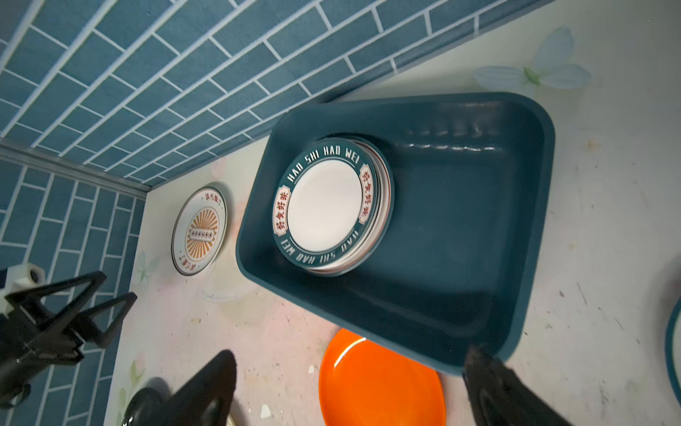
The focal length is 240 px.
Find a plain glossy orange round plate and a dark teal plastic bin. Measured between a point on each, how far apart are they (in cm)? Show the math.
Plain glossy orange round plate: pixel (377, 388), depth ≈ 28.8 cm
Dark teal plastic bin: pixel (436, 295), depth ≈ 28.2 cm
Difference in the image plane ≈ 12.7 cm
Depth difference = 28.8 − 28.2 = 0.6 cm
Straight-line distance = √(difference in the image plane² + depth difference²) = √(12.7² + 0.6²) = 12.7 cm
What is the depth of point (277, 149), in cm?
38.5
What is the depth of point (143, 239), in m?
0.646
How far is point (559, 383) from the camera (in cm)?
22.1
